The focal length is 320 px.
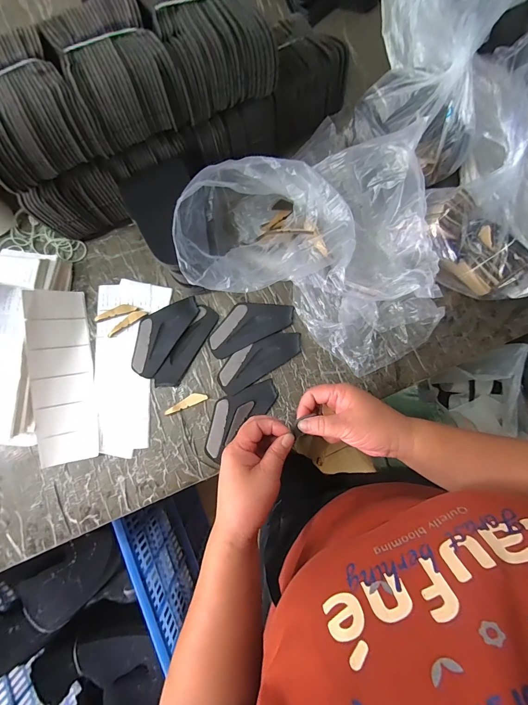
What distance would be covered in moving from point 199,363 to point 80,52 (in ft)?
1.299

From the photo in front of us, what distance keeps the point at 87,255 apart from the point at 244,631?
0.541 meters

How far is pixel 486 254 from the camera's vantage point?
44.0 centimetres

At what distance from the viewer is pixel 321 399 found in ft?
1.202

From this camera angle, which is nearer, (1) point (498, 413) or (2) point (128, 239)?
(2) point (128, 239)

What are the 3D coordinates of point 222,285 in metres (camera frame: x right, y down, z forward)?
(-0.053, -0.086, 0.406)

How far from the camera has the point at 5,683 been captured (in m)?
0.675

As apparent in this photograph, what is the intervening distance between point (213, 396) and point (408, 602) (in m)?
0.343

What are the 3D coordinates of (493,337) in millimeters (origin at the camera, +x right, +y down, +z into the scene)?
(361, -24, 500)

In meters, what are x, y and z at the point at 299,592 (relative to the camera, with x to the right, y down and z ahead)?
(0.027, 0.183, 0.244)

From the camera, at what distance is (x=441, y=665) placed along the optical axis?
0.172 metres

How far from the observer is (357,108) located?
0.464 m

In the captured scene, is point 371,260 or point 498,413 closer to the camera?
point 371,260

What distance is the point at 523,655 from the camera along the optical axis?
0.162 m

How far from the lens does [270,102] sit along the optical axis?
444mm

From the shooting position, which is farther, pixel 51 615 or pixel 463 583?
pixel 51 615

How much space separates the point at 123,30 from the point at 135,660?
111.2cm

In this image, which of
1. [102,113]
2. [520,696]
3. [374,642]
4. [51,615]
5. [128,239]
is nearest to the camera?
[520,696]

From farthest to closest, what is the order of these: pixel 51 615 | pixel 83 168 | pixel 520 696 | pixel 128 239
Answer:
1. pixel 51 615
2. pixel 128 239
3. pixel 83 168
4. pixel 520 696

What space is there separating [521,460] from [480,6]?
1.761 ft

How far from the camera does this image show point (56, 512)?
46.2 centimetres

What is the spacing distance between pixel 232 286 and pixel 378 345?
0.246 m

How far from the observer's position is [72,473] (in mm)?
471
